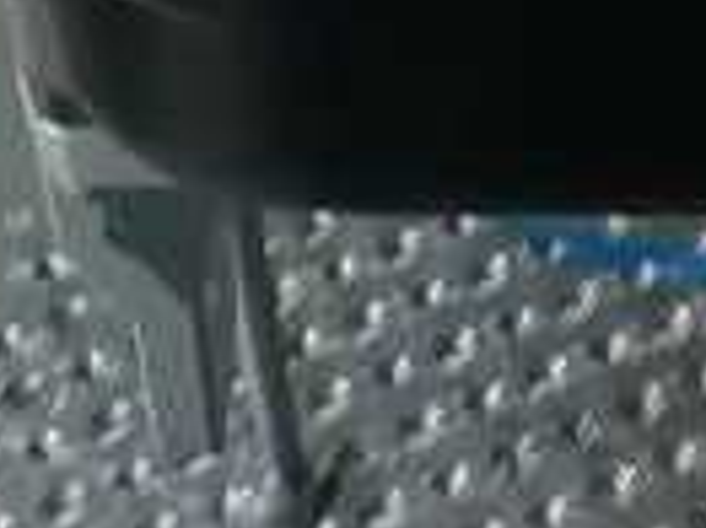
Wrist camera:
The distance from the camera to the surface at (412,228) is 35.6 cm.
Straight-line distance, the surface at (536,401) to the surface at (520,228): 4.3 cm.
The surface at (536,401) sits 32.8 cm from the camera.
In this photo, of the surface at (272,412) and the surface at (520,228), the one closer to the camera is the surface at (272,412).
